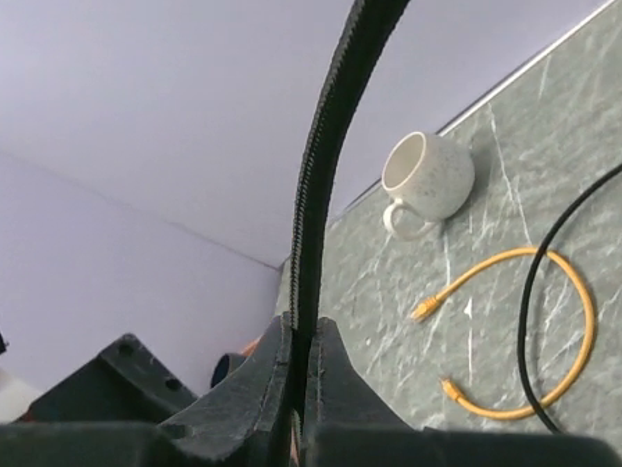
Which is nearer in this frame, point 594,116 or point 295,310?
point 295,310

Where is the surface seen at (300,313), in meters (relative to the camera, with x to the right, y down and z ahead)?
(-0.002, 0.018, 0.124)

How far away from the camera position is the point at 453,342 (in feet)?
1.83

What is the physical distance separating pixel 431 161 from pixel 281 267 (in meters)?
0.59

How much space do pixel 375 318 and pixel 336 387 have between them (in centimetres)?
62.5

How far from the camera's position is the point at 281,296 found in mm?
1068

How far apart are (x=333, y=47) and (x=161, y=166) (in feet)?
1.24

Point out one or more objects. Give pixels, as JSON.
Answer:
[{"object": "black cable", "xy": [328, 114]}]

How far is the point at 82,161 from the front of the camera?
3.060ft

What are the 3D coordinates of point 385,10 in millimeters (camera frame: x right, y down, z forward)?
(10, -30, 76)

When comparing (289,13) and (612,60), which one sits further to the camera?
(289,13)

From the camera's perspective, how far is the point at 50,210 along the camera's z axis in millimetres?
940

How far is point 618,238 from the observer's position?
438 mm

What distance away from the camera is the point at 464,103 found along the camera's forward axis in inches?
29.20

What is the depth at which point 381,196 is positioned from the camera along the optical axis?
33.33 inches

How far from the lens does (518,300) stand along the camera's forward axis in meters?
0.50

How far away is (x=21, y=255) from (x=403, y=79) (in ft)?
2.14

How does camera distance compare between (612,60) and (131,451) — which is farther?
(612,60)
